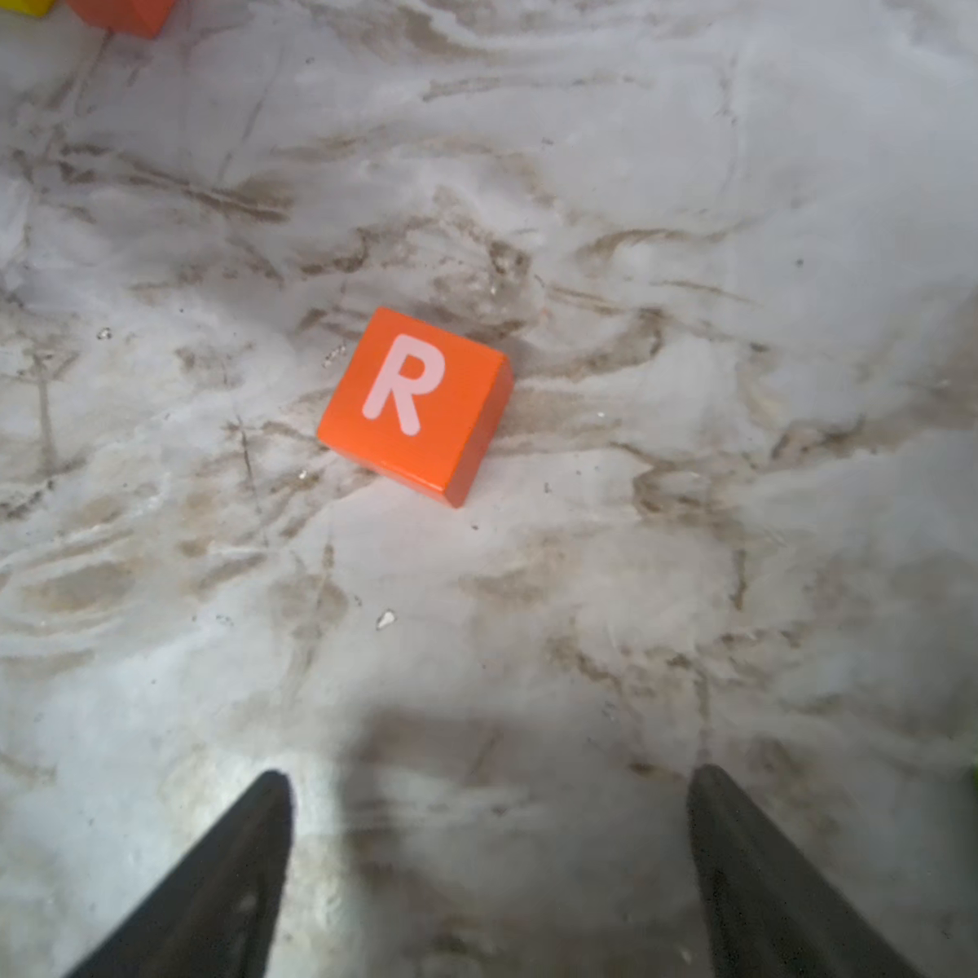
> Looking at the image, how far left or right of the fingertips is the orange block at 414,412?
left by 1.6 cm
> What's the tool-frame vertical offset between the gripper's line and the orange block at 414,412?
up by 5.1 cm
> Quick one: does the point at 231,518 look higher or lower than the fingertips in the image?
higher
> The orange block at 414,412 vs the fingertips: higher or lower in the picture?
higher
